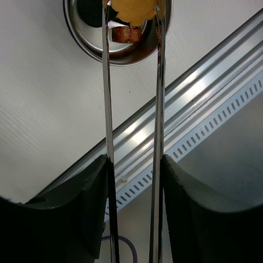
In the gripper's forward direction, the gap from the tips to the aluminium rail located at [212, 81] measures 0.22 m.
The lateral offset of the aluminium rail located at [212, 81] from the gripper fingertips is 0.13 m right.
